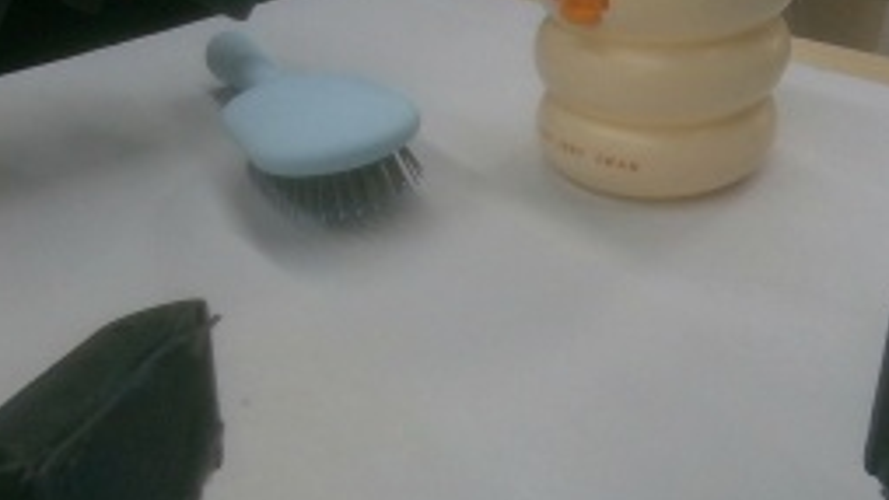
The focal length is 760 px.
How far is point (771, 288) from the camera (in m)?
0.268
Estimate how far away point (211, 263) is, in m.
0.305
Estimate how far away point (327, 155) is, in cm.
29.1
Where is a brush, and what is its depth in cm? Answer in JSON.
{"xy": [320, 127], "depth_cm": 30.5}
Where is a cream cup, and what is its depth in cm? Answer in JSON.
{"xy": [645, 82], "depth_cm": 28.5}
